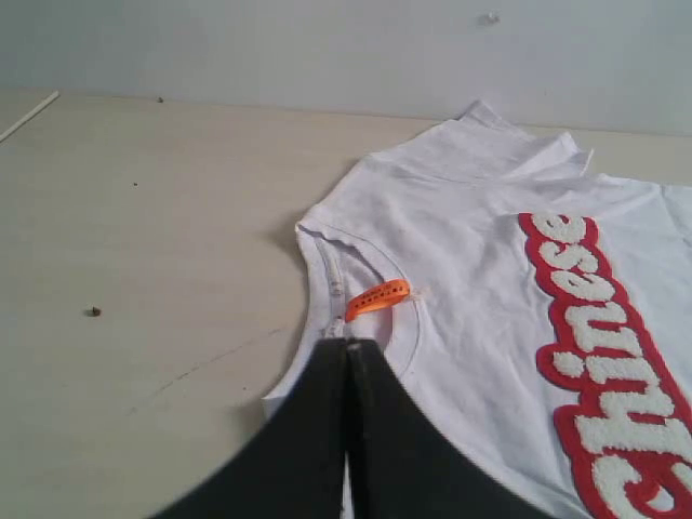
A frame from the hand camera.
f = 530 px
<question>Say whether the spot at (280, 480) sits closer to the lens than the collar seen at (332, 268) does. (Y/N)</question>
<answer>Y</answer>
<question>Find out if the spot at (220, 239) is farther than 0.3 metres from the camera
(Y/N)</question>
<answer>Y</answer>
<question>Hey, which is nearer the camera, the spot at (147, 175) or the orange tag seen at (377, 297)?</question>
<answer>That's the orange tag seen at (377, 297).</answer>
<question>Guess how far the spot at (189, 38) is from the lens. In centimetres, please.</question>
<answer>61.2 centimetres.</answer>
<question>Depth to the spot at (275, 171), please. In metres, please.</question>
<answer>Looks like 0.539 metres.</answer>
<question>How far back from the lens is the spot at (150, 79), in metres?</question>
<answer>It's 0.649 metres away.</answer>
